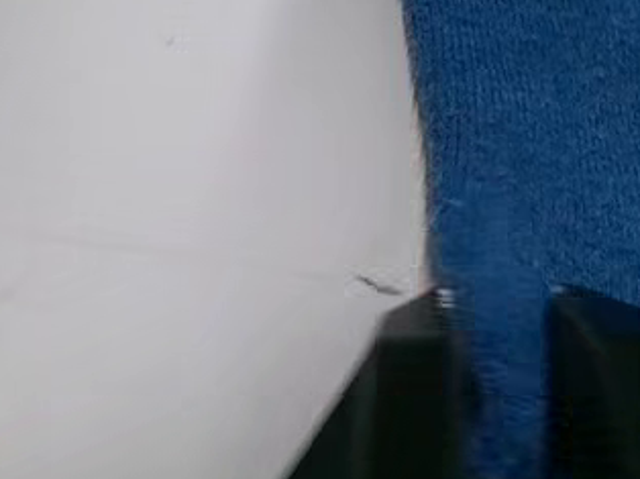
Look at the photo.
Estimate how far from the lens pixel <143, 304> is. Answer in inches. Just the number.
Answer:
3.9
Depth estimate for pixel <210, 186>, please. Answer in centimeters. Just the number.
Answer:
10.4
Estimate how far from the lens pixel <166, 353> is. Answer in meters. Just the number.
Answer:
0.097
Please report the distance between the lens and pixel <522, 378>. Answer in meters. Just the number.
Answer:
0.091
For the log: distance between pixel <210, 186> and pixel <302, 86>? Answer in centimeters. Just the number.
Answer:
1.9
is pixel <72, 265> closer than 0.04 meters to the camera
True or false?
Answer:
false
